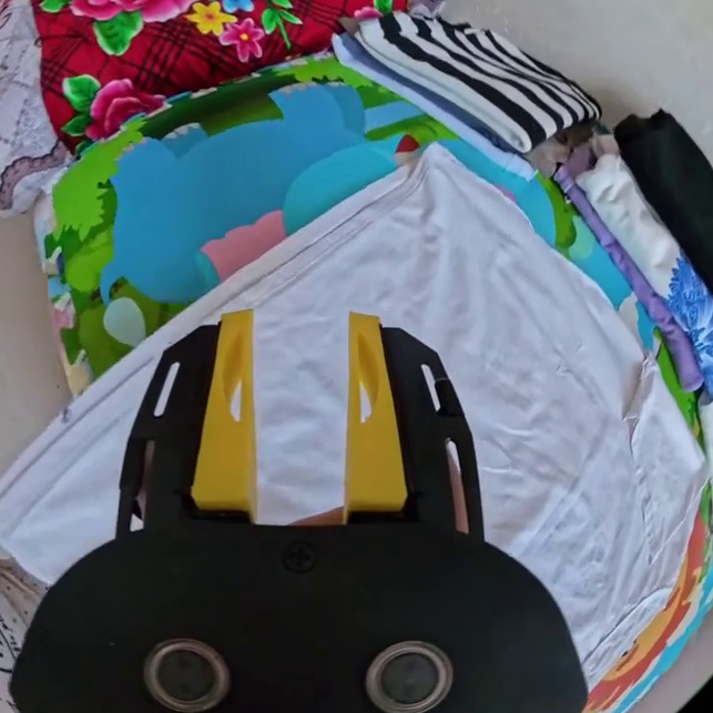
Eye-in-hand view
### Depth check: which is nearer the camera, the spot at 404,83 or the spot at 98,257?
spot at 98,257

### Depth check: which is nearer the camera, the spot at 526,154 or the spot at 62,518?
spot at 62,518

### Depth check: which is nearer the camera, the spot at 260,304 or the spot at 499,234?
spot at 260,304

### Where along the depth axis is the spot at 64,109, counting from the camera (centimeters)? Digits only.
21.5

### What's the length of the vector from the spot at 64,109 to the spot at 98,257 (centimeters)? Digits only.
25.5

